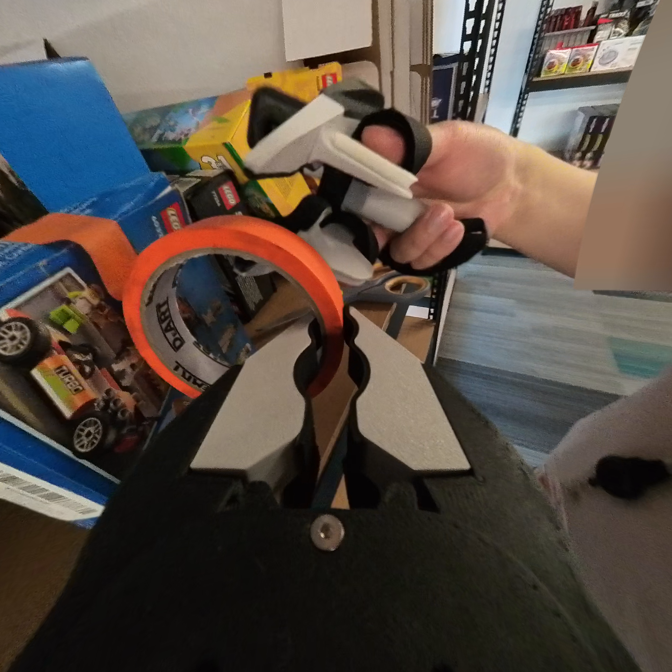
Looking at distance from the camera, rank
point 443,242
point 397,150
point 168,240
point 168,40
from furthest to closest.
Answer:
point 168,40 → point 443,242 → point 397,150 → point 168,240

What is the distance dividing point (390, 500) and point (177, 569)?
3.9 cm

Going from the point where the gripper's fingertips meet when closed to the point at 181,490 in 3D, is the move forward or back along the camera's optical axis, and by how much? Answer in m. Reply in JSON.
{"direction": "back", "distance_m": 0.092}

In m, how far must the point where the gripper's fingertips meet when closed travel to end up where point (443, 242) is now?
0.090

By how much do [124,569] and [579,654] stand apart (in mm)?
70

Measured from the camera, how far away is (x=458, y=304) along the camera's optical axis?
210.3 cm

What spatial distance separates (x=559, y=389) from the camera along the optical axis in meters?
1.504

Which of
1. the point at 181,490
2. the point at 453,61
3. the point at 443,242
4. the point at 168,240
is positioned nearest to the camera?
the point at 181,490

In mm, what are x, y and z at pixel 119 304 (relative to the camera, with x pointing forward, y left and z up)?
(126, 97, 14)

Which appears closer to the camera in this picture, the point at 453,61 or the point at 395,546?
the point at 395,546

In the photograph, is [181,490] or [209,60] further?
[209,60]

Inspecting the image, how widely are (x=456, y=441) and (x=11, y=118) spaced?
260 mm

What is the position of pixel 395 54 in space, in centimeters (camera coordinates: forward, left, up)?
(39.8, -8.4, 39.7)

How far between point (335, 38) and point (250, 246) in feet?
1.140

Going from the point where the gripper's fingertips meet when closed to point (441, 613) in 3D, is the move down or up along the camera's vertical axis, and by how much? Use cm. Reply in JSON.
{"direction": "down", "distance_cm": 5.5}

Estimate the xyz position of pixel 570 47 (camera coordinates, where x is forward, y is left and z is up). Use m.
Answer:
(1.640, -1.365, 1.681)

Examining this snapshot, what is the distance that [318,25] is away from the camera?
301 mm

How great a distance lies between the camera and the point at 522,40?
2.027 metres

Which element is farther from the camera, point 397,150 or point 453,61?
point 453,61

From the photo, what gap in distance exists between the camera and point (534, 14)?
6.344 ft

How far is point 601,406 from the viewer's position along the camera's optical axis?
1406 millimetres

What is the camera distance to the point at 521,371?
5.294 feet

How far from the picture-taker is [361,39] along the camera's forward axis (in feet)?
0.978

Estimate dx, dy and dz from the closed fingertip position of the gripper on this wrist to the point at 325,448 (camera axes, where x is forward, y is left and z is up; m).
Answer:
(0.050, 0.007, -0.095)

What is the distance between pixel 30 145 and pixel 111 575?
22.7cm

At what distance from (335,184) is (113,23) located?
0.425 metres

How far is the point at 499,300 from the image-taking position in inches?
81.70
